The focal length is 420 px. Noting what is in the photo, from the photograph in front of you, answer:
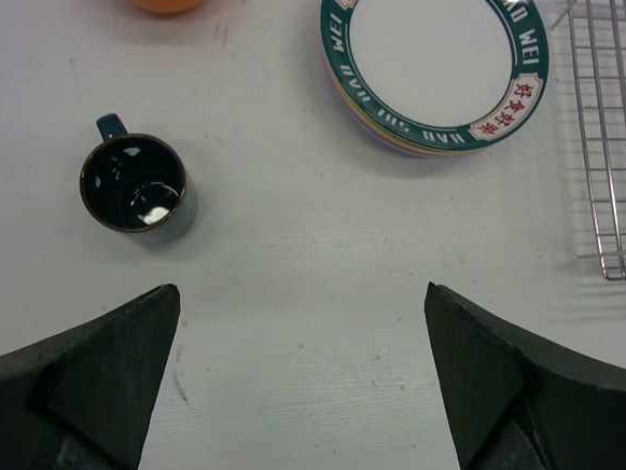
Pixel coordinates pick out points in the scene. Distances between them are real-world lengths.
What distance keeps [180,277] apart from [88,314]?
0.07m

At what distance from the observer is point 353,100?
12.44 inches

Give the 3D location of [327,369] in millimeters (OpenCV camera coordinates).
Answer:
(11, 108, 336)

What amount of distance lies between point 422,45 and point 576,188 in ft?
0.66

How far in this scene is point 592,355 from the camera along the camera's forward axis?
1.217 ft

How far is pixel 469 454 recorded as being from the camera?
0.10 metres

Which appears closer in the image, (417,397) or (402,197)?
(417,397)

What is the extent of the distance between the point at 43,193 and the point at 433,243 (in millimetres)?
319

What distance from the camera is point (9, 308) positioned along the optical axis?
0.31 meters

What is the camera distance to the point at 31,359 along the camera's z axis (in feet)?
0.28

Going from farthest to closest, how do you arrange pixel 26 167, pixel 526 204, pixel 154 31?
pixel 526 204
pixel 154 31
pixel 26 167

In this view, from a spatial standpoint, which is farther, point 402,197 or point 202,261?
point 402,197

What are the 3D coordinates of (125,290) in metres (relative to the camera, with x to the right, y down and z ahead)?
(-0.145, 0.043, 0.324)

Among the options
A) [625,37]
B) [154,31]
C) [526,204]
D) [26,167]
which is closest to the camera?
[26,167]

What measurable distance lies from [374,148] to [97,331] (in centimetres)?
30.8

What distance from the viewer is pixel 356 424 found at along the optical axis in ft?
1.09

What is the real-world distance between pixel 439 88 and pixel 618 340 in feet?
0.93

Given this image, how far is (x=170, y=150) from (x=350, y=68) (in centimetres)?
15.6

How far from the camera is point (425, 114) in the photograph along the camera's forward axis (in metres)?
0.34

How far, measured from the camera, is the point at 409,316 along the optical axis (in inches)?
13.88

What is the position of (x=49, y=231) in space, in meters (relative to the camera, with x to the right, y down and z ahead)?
(-0.203, -0.003, 0.324)

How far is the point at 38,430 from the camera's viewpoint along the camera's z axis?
77 millimetres

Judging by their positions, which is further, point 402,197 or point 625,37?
point 625,37
